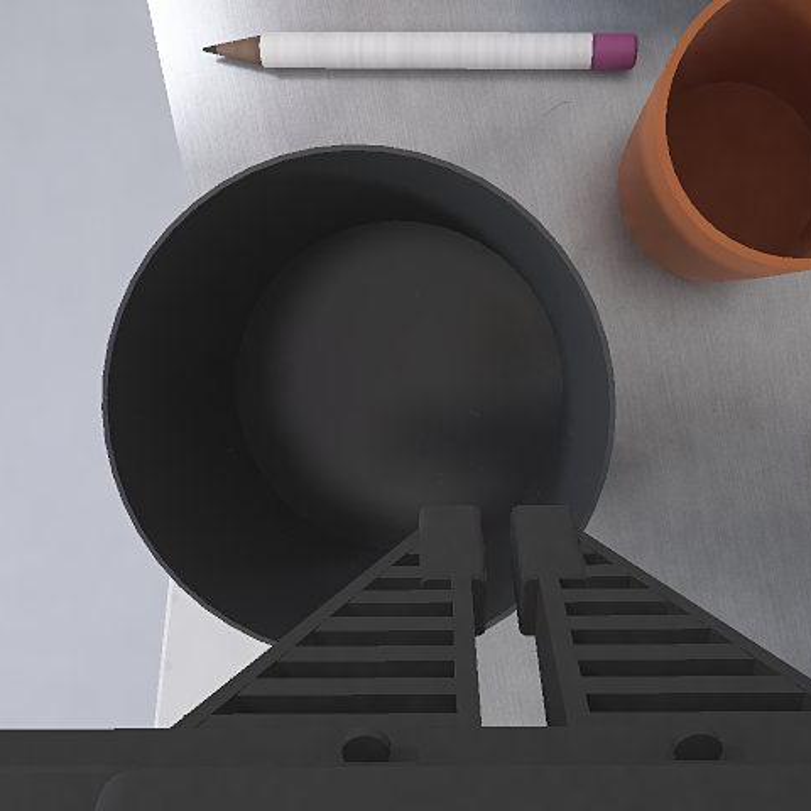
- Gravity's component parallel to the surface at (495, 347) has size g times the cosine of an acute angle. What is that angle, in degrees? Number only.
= 90
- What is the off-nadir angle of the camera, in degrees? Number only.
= 8
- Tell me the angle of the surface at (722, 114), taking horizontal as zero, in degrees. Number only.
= 0
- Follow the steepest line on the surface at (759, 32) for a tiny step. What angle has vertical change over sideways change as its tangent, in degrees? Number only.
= 89
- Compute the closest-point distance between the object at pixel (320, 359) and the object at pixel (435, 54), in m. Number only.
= 0.043
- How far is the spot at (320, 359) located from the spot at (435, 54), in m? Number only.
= 0.094
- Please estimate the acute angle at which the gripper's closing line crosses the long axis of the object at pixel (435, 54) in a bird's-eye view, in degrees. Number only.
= 2
